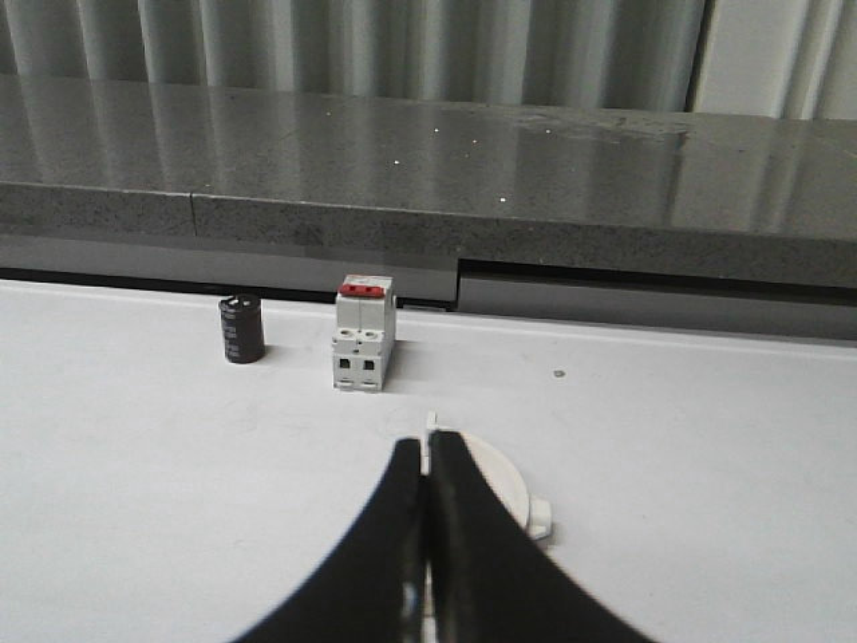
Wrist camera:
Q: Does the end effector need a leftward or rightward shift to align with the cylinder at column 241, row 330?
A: Left.
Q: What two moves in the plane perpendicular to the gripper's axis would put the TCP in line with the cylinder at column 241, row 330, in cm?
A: 14 centimetres left and 12 centimetres down.
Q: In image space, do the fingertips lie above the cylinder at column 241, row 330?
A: No.
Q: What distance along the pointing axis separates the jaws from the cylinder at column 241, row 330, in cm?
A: Roughly 36 centimetres.
